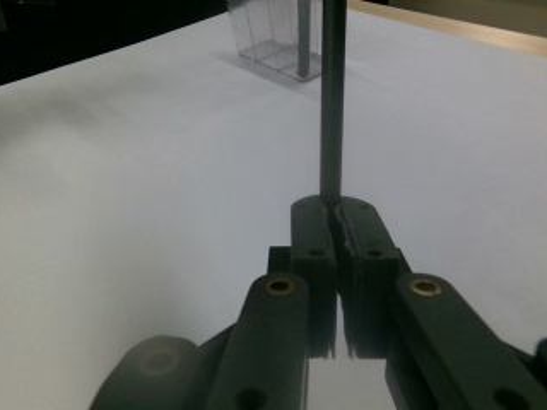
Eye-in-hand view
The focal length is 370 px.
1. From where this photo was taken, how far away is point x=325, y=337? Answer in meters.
approx. 0.073m
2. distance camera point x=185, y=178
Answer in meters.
approx. 0.292m
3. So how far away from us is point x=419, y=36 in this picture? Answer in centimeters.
approx. 42.0cm
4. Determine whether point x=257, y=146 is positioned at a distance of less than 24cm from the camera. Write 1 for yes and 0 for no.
0
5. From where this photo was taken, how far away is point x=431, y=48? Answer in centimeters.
approx. 39.4cm
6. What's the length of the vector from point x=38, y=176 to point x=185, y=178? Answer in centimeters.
approx. 13.6cm
